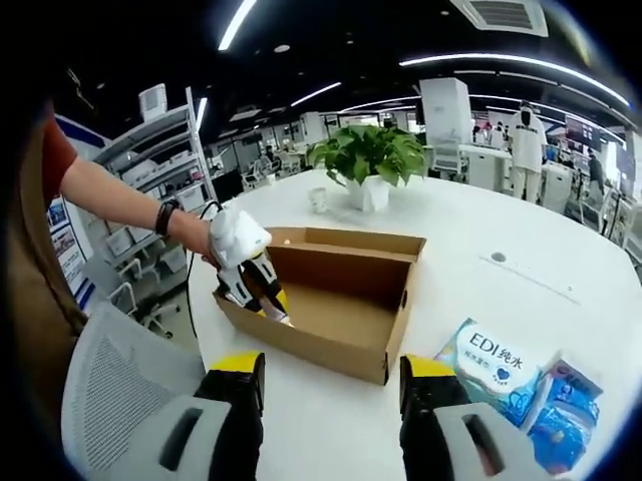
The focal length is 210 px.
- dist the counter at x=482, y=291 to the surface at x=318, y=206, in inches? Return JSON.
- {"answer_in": 24.2}
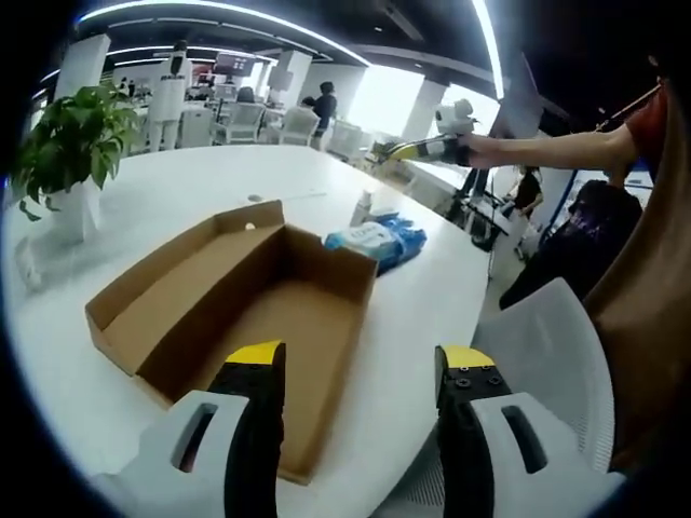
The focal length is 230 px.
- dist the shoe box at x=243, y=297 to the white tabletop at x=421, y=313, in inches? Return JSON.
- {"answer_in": 12.1}
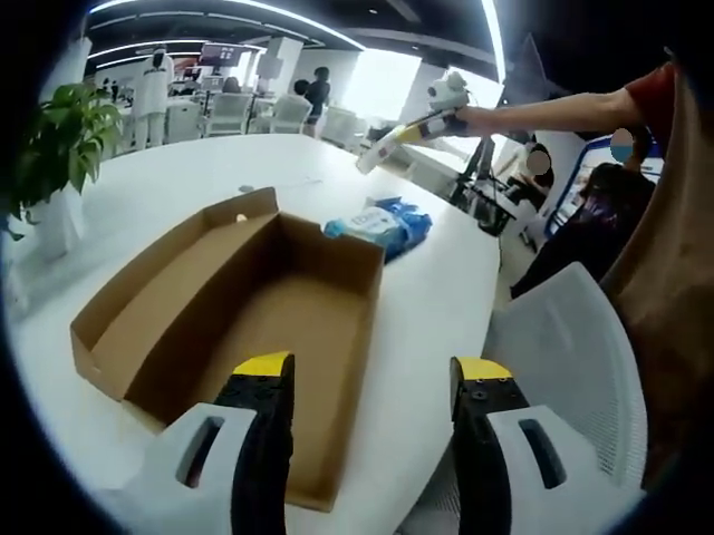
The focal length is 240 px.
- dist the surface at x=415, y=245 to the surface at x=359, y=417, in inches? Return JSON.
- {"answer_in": 15.9}
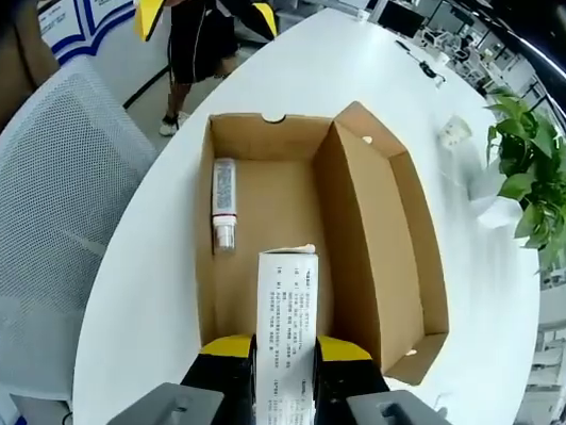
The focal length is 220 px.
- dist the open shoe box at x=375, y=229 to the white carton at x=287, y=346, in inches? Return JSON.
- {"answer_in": 6.9}
